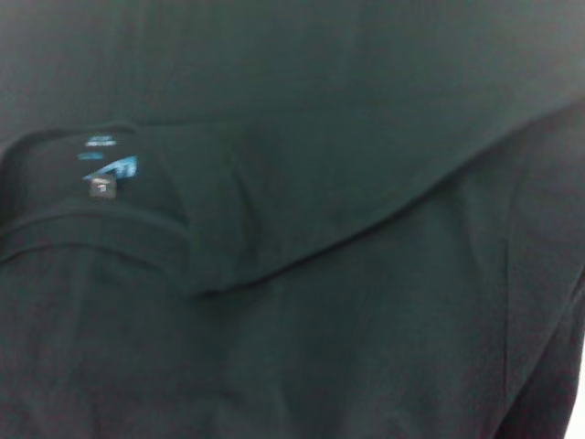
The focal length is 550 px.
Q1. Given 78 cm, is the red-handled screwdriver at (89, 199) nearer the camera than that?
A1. This photo doesn't show any red-handled screwdriver.

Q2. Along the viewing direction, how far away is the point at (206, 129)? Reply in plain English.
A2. It's roughly 32.1 cm from the lens.

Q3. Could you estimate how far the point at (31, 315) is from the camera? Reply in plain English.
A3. It's 31.6 cm away.

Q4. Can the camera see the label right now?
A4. Yes

